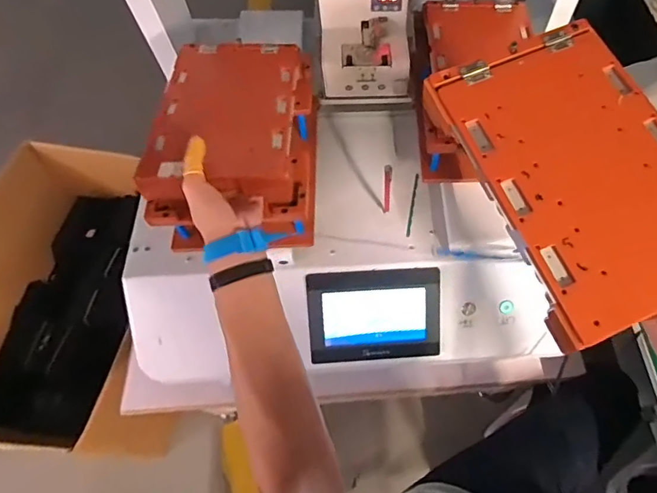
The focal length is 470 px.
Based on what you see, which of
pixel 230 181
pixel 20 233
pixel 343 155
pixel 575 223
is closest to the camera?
pixel 575 223

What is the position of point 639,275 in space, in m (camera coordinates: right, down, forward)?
(0.226, 0.022, 0.315)

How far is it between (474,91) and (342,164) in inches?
16.19

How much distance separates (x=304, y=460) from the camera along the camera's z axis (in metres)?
0.460

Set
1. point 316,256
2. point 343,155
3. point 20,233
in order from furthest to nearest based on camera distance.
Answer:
point 20,233, point 343,155, point 316,256

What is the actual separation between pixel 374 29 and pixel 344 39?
4.6cm

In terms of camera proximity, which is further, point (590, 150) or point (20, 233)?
point (20, 233)

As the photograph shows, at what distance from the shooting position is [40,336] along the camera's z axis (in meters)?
1.277

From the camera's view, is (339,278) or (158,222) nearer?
(158,222)

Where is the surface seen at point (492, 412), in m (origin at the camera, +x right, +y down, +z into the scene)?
(0.429, 0.423, 1.215)

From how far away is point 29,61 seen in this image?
6.404 ft

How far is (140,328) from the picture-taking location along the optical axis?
0.747 metres

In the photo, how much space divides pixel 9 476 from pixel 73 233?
22.21 inches

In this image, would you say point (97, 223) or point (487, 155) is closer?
point (487, 155)

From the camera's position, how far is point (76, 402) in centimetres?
122.6

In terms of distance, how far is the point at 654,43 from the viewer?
3.222 ft

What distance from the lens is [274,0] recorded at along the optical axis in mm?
1910

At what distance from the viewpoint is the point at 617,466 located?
1091mm

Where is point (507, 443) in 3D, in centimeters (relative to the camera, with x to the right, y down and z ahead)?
(25.4, 27.4, 66.3)

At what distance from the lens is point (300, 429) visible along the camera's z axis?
18.70 inches

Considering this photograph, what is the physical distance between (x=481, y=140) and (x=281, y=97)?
326mm

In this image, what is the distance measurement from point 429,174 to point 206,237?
0.356 metres

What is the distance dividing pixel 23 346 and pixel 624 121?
1341 millimetres
